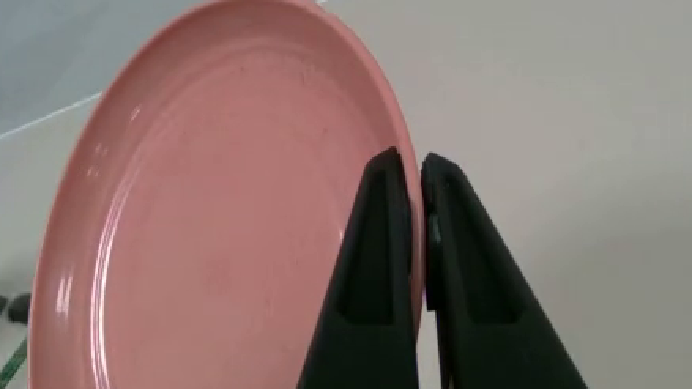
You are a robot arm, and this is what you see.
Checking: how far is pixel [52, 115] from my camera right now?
104.6 cm.
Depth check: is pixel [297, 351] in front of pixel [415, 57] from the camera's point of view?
Yes.
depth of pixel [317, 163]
14.7 cm.
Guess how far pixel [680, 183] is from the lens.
30.1 cm.
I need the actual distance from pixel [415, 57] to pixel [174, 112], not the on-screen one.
38.6 cm.
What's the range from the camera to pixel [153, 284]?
17.8 cm.
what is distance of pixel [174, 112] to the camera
18.1 cm.
